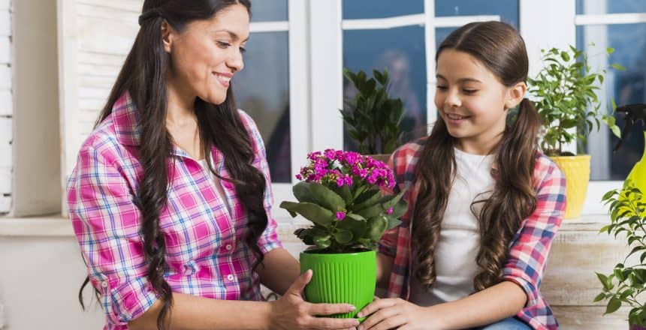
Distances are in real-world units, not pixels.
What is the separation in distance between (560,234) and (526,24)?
66 centimetres

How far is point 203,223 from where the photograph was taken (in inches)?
58.4

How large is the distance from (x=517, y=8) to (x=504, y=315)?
103 centimetres

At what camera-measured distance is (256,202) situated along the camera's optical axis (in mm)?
1585

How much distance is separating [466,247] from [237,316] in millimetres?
547

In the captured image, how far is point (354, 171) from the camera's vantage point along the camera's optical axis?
4.13ft

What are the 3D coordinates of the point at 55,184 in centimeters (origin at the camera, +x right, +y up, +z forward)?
(-87, -6, 222)

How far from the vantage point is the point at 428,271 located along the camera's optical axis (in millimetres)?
1567

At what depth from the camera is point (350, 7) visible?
221 cm

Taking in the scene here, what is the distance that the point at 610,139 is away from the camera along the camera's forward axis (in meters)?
2.16

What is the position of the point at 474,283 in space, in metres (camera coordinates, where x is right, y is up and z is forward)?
(0.34, -0.27, 1.52)

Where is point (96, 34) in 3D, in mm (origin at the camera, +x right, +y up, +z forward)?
(-663, 382, 1994)

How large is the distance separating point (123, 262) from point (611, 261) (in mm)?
1202

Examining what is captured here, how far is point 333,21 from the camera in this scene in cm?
214

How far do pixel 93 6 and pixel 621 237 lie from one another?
1597mm

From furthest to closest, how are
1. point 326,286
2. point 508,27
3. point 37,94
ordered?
1. point 37,94
2. point 508,27
3. point 326,286

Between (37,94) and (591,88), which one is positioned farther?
(37,94)

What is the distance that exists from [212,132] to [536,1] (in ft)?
3.53

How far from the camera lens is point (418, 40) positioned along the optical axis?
2184 millimetres

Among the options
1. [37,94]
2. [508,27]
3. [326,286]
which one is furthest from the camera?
[37,94]

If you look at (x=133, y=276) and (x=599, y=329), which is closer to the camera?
(x=133, y=276)

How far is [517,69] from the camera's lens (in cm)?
154

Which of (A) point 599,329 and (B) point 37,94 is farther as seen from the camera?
(B) point 37,94
